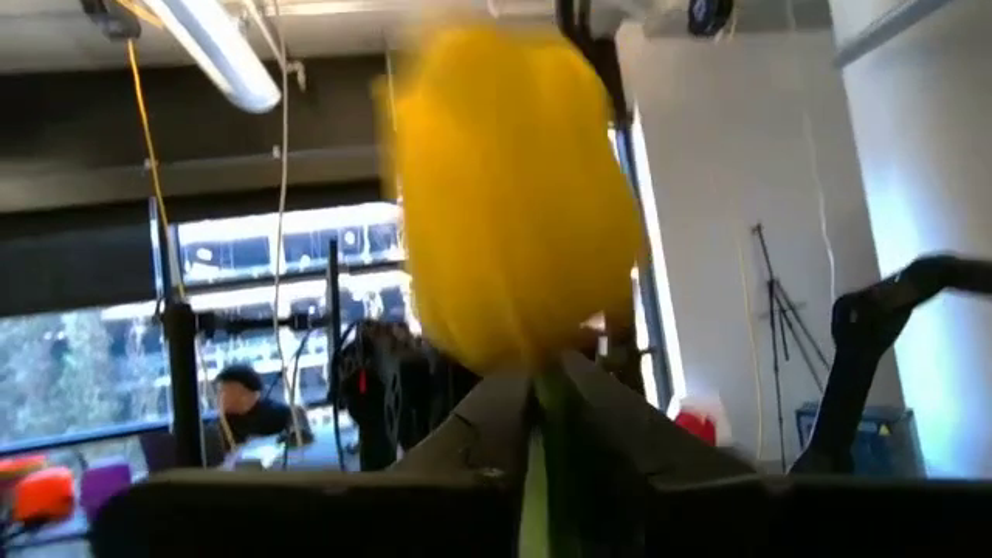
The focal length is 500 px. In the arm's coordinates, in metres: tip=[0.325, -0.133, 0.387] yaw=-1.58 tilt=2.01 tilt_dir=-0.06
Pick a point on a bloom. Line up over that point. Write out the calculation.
Bloom: pixel (512, 202)
Going straight down, the gripper lands at: (547, 371)
Offset right in the picture ≈ -0.004 m
Offset up in the picture ≈ -0.007 m, ignoring height (the point only appears above the landing spot because of the viewpoint)
Picture right, in the arm's axes = (cos(yaw), sin(yaw)) = (cos(-1.58), sin(-1.58)) = (-0.009, -1.000)
Picture up, in the arm's axes = (-sin(yaw), cos(yaw)) = (1.000, -0.009)
Move = offset right × picture right + offset up × picture up = -0.004 × (-0.009, -1.000) + (-0.007) × (1.000, -0.009) = (-0.007, 0.004) m
Target = tip + move = (0.325, -0.133) + (-0.007, 0.004) = (0.318, -0.129) m
Length of the move = √((-0.007)² + 0.004²) = 0.008 m
Lined up before the move (within 0.02 m)? 0.008 < 0.02, so yes
